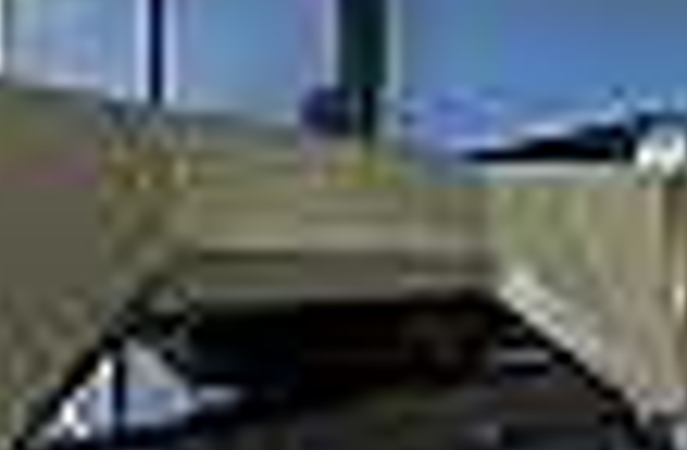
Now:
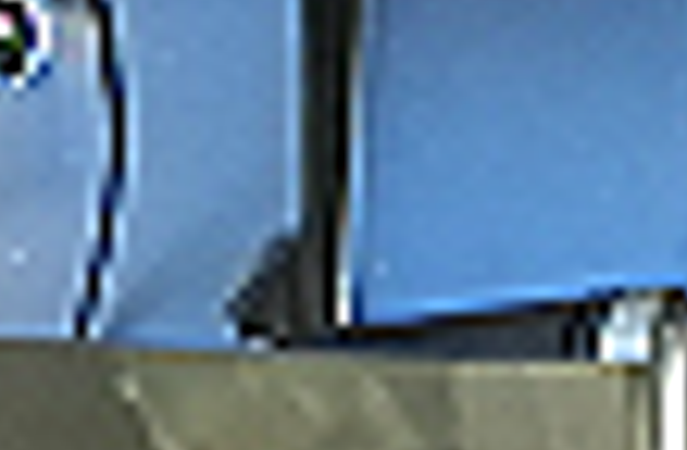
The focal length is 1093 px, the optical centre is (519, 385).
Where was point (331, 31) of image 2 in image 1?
out of view
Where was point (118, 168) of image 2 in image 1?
[158, 36]
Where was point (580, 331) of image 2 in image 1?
[616, 154]
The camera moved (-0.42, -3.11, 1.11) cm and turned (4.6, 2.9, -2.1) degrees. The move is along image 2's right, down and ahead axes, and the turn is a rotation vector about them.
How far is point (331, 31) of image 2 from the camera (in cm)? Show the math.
Match in image 1: out of view, so can't triangulate
Estimated depth ≈ 52.8 cm
